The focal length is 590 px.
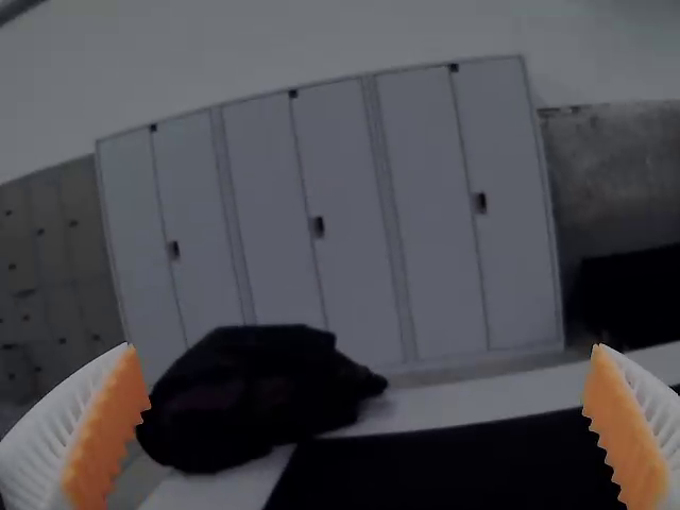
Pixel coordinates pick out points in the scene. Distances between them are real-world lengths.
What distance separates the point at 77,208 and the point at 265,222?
1.513 metres

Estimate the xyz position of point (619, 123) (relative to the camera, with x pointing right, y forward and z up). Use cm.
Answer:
(182.8, 382.7, 103.8)

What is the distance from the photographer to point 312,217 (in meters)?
3.700

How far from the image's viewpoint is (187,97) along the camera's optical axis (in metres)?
3.724

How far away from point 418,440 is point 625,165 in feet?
11.931

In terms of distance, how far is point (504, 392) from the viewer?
109.2 cm

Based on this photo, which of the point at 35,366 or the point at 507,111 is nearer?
the point at 507,111

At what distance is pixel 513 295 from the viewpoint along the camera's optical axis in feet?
11.970

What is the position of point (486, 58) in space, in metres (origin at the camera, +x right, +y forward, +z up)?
(0.725, 3.421, 1.297)

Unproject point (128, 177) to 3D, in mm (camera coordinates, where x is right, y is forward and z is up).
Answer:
(-1709, 3765, 615)

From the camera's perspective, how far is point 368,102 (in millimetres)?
3527

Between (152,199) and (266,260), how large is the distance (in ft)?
3.051

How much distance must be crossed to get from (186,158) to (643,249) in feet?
10.850

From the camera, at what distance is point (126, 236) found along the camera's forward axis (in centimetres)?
385.2

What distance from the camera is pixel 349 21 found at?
3561 mm

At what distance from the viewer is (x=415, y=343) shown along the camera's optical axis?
12.355ft

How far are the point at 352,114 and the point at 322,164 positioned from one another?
1.205 ft

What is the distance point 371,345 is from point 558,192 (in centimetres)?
169.9

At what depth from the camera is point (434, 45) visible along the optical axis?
3.568 meters
